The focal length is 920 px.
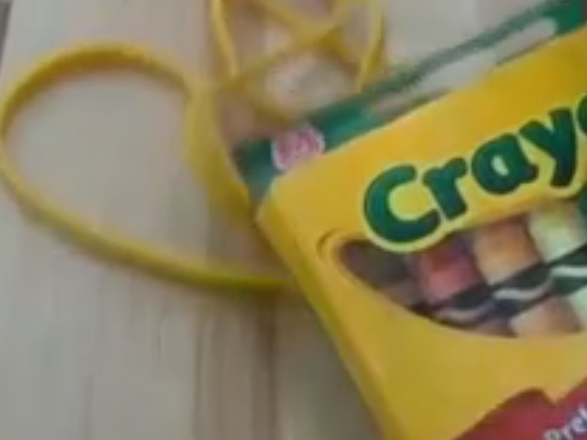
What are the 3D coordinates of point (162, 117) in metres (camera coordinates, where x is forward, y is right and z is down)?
(0.166, -0.021, -0.017)

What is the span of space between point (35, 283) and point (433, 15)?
0.322 feet

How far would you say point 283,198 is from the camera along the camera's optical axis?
0.119m

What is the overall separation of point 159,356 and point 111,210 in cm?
2.8

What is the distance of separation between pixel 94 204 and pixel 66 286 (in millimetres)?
16

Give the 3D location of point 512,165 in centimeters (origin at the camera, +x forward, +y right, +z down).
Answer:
(11.4, 2.8, -0.7)

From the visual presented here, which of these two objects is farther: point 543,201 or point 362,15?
point 362,15

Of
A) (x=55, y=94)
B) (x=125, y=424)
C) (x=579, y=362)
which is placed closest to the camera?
(x=579, y=362)

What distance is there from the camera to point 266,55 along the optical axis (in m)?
0.179

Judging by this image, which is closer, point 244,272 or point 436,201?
point 436,201

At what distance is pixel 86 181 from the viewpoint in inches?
6.13

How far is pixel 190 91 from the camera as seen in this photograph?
17.1cm

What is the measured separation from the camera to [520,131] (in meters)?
0.115

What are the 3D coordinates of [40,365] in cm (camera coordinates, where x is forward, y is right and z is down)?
(13.3, -3.4, 2.0)

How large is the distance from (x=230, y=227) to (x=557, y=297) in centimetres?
6.0

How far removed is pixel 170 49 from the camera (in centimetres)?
17.8

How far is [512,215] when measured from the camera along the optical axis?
112 mm

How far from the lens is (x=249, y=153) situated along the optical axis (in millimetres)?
127

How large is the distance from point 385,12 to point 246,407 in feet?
0.313

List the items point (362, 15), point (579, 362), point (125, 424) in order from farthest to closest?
1. point (362, 15)
2. point (125, 424)
3. point (579, 362)

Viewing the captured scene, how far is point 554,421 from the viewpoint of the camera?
0.105 metres

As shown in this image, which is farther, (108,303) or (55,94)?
(55,94)

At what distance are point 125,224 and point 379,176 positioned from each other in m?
0.050
